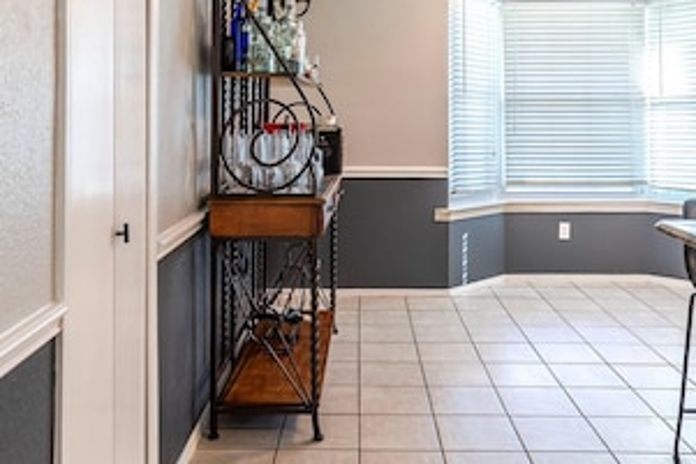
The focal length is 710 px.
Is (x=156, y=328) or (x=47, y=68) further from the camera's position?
(x=156, y=328)

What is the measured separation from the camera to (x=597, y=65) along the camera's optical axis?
489 cm

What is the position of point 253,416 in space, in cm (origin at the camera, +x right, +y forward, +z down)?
(-35, 299, 71)

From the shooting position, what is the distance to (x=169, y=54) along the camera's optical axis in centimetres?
233

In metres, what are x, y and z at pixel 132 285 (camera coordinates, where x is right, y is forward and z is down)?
(-0.57, 2.06, 0.13)

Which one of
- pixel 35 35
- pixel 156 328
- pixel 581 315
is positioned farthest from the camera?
pixel 581 315

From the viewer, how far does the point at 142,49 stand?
2050mm

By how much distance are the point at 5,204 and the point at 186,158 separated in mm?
1276

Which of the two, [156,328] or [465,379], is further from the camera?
[465,379]

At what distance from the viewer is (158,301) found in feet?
7.47

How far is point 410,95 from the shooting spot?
4.61 m

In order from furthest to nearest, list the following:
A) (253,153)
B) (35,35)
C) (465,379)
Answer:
(465,379), (253,153), (35,35)

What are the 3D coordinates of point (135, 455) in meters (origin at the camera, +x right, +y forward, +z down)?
(-0.56, 2.13, 0.59)

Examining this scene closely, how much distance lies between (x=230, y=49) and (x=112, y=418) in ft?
4.80

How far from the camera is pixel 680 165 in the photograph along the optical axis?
4.73 m

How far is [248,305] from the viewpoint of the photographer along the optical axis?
145 inches

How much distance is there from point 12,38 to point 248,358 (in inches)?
84.7

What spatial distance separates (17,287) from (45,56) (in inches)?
17.1

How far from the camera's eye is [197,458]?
2.75m

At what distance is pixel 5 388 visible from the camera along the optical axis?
4.51ft

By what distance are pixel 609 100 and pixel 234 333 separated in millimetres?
3221

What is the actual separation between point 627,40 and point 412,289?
238cm
